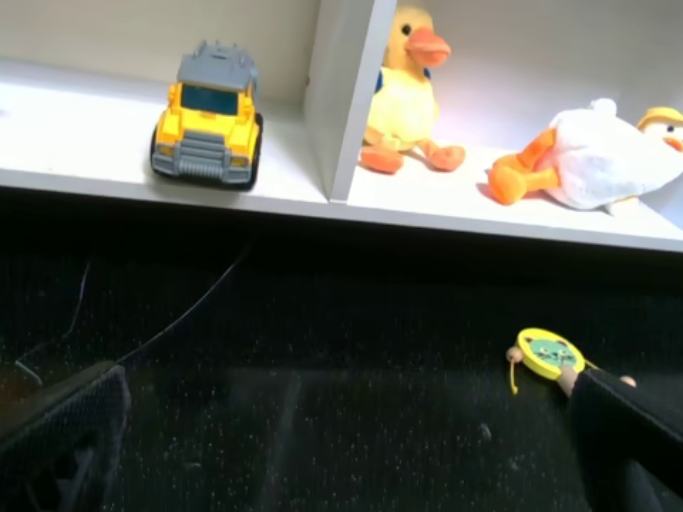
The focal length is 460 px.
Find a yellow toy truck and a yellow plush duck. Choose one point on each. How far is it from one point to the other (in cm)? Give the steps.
Yellow toy truck: at (205, 147), depth ≈ 25.4 cm
Yellow plush duck: at (404, 107), depth ≈ 35.7 cm
Gap across the image ≈ 14.0 cm
Depth gap = 35.7 − 25.4 = 10.3 cm
Total distance = √(gap across the image² + depth gap²) = √(14.0² + 10.3²) = 17.4 cm
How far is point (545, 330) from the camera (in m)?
0.384
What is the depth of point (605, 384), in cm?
8.7
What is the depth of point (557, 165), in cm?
35.3
